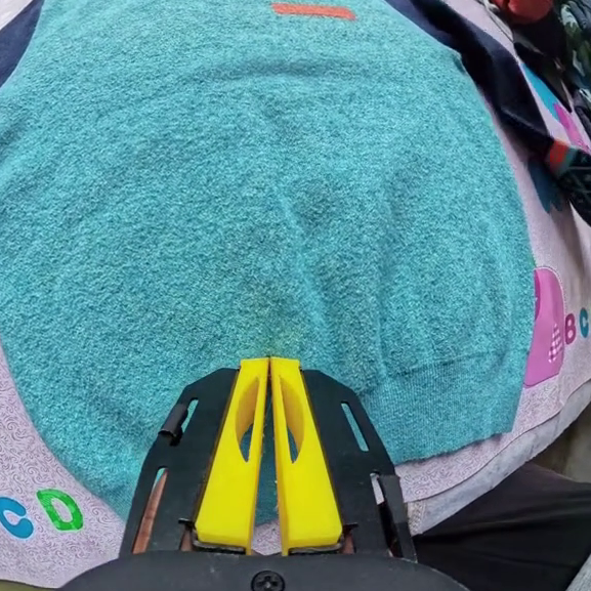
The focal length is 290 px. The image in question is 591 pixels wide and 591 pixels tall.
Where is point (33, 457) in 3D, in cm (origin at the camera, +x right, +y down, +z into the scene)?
(-19.8, 11.0, 13.4)

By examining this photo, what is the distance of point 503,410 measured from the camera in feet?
0.722

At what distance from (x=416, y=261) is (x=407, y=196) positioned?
51 millimetres

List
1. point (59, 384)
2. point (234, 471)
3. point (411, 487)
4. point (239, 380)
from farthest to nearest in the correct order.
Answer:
point (411, 487), point (59, 384), point (239, 380), point (234, 471)

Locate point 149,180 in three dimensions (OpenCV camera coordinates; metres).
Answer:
(-0.092, -0.080, 0.170)

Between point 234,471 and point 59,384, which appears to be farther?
point 59,384

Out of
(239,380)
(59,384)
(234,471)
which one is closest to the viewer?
(234,471)

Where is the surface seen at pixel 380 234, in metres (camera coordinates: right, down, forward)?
(0.059, -0.044, 0.201)

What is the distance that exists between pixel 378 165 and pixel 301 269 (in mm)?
105

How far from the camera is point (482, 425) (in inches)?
8.34

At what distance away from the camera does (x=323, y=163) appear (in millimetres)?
198

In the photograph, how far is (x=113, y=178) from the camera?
0.537 feet

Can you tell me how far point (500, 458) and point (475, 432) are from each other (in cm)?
6.9

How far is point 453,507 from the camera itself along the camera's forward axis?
0.688ft

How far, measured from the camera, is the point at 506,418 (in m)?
0.221

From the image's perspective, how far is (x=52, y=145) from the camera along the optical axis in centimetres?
15.3

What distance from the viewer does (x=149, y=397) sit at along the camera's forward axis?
155mm

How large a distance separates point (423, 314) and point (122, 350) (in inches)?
8.13

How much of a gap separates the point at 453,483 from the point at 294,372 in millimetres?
221

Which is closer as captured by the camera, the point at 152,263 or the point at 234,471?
the point at 234,471

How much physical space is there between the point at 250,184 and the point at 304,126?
0.066m

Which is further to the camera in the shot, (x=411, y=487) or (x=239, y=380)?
(x=411, y=487)

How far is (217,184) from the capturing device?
0.588 ft
